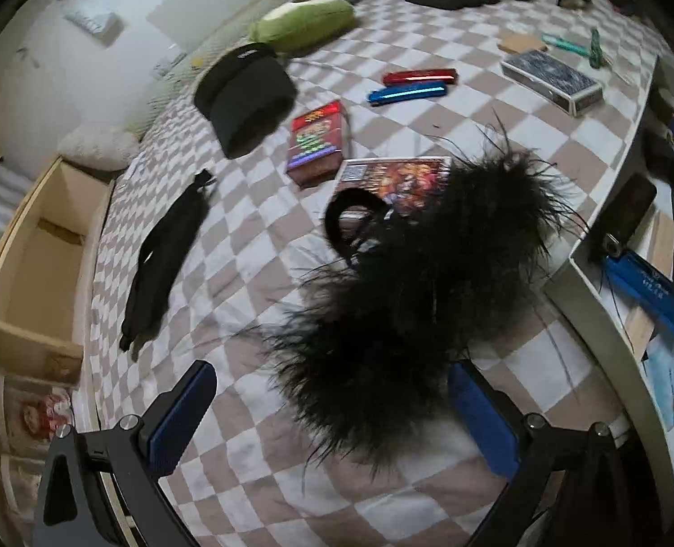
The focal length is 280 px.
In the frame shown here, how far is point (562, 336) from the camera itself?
0.104 m

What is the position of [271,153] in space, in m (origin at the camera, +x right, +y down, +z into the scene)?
(-0.075, -0.140, 0.295)

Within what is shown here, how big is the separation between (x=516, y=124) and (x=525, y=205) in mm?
111

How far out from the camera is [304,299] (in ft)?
0.609

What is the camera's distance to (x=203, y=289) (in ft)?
0.815

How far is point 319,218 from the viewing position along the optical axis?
214mm

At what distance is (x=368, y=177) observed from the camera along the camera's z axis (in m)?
0.185

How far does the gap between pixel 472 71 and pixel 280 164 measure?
0.226 meters

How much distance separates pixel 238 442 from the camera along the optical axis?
0.161 metres

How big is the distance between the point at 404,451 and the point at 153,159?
0.783 meters

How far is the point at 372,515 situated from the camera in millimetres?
107

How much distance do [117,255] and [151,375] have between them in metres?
0.356

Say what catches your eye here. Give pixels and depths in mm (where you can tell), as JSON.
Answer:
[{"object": "black cap", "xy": [246, 100], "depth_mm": 306}, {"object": "black feather duster", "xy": [404, 281], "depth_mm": 98}, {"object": "black strap", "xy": [165, 262], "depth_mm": 279}, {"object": "wooden shelf", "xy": [31, 262]}, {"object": "white container", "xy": [619, 317]}]

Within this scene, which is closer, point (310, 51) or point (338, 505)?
point (338, 505)

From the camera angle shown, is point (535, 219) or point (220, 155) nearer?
point (535, 219)

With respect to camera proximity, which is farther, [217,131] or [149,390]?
[217,131]

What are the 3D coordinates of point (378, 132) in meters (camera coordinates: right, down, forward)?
(0.037, -0.127, 0.223)

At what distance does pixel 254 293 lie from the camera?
0.212m
